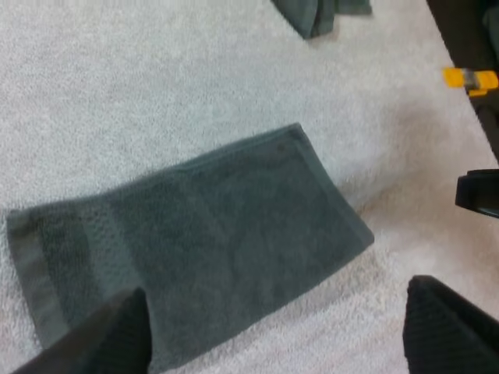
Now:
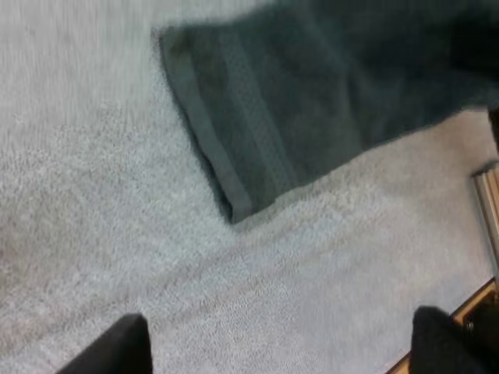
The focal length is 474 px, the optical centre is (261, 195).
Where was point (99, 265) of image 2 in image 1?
out of view
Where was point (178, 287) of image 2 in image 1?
out of view
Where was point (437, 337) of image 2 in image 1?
on the gripper
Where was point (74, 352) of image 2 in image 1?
out of view
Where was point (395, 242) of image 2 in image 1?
hidden
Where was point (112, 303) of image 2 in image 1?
out of view
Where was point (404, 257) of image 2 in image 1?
hidden
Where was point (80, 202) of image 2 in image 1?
hidden
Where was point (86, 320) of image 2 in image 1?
out of view
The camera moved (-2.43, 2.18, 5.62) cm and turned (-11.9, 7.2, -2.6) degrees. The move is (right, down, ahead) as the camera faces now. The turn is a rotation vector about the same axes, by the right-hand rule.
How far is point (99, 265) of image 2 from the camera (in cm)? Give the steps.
Same point in image 1: out of view, so can't triangulate
Estimated depth ≈ 28.6 cm
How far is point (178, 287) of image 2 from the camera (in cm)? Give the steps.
Same point in image 1: out of view, so can't triangulate
Estimated depth ≈ 31.7 cm
